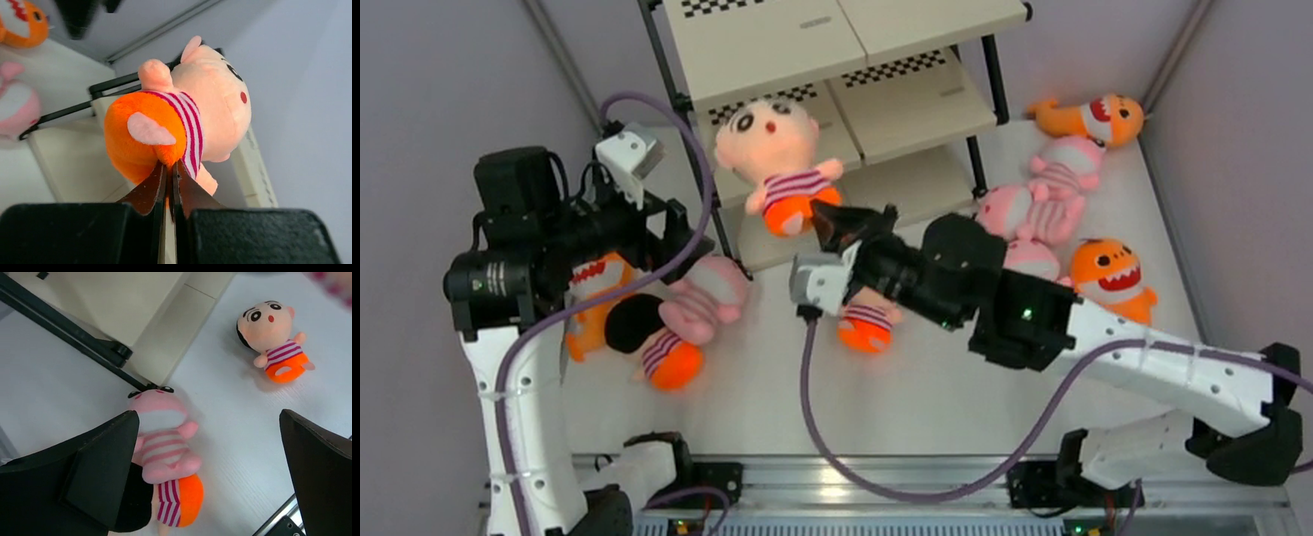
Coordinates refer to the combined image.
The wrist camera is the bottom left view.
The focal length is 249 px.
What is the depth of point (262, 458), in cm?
49.1
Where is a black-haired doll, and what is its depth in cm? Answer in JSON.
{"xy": [181, 502], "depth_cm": 40.5}
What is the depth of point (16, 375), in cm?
53.2
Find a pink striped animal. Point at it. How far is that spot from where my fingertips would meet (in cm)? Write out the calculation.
Where the fingertips would meet: at (207, 416), depth ≈ 14.9 cm
Pink striped animal: at (162, 444), depth ≈ 40.9 cm
Ahead = object depth - fingertip depth = 40.9 - 14.9 = 26.0 cm
Right of the fingertips ≈ -7.4 cm
Down from the fingertips ≈ 8.0 cm
Total distance = √(ahead² + right² + down²) = √(26.0² + (-7.4)² + 8.0²) = 28.2 cm
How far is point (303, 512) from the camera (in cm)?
11.1
